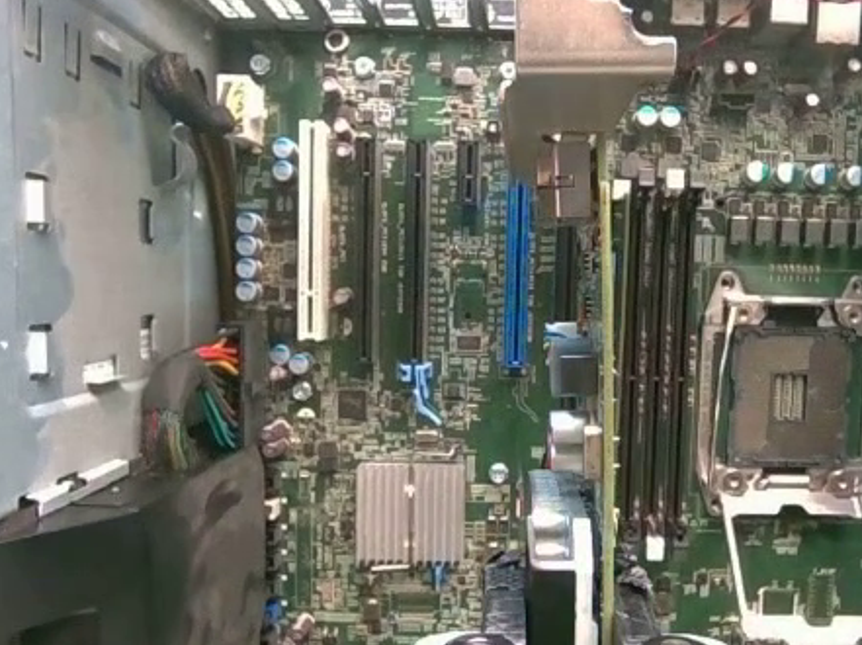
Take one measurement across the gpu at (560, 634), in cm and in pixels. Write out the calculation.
Real span ≈ 1.2 cm
Endpoints: (527, 635), (597, 633)
Span in the image = √((597 − 527)² + (635 − 633)²) = 70 px
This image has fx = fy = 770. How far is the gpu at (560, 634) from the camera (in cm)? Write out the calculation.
Depth = focal length × real span ÷ span in the image = 770 × 1.2 ÷ 70 = 13.2 cm
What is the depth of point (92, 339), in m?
0.224
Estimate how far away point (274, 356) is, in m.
0.311
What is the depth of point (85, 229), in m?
0.218
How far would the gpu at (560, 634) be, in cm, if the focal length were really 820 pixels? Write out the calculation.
Depth = focal length × real span ÷ span in the image = 820 × 1.2 ÷ 70 = 14.1 cm
